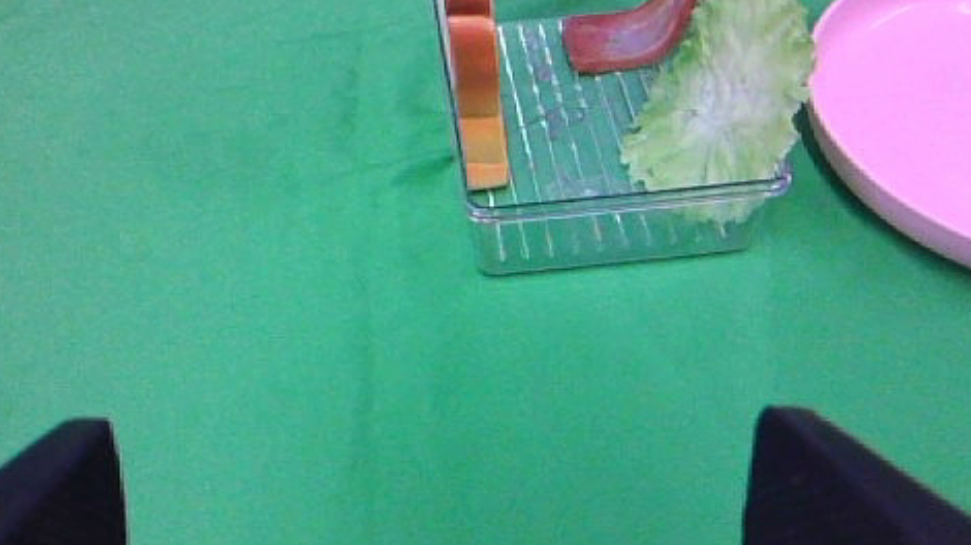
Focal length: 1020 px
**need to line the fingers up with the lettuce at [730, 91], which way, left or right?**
Right.

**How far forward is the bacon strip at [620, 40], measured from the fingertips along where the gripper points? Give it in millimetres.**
435 mm.

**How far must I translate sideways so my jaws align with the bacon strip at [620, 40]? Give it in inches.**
Right 4.2 in.

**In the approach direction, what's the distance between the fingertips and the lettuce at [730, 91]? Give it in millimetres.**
345 mm.

